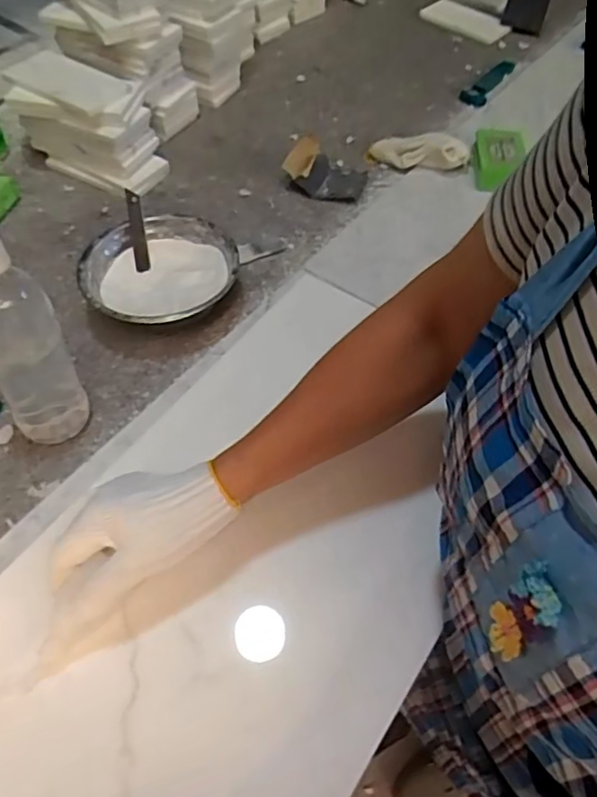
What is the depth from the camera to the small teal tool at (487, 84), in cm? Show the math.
Edges: (464, 103), (515, 63)
Actual size parallel to the image plane ≈ 10.6 cm
Apparent size = √((515 − 464)² + (103 − 63)²) = 65 px
Focal length ≈ 620 px
Depth = focal length × actual size / apparent size = 620 × 10.6 / 65 = 101.1 cm
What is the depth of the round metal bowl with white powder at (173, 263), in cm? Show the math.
Edges: (77, 281), (240, 259)
Actual size parallel to the image plane ≈ 17.7 cm
Apparent size = √((240 − 77)² + (281 − 259)²) = 164 px
Depth = focal length × actual size / apparent size = 620 × 17.7 / 164 = 66.9 cm
